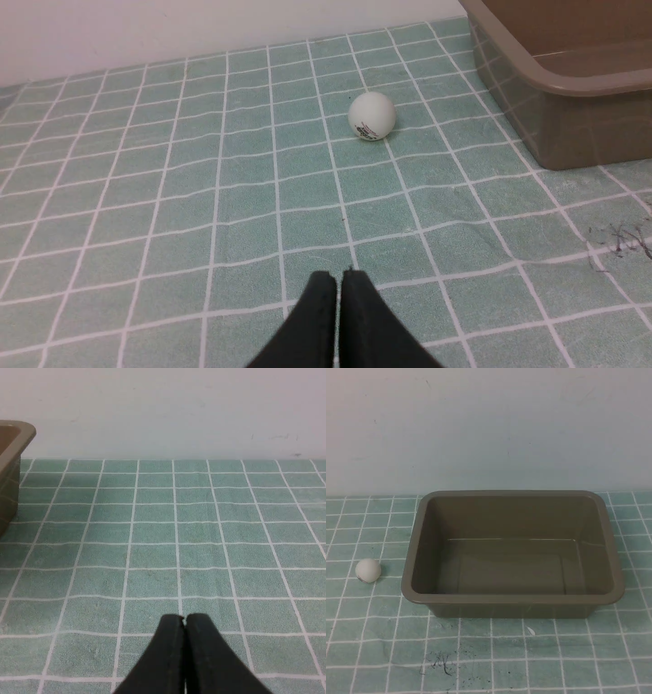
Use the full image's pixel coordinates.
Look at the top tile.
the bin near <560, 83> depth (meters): 0.25
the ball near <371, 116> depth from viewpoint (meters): 0.35
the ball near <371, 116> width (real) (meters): 0.04
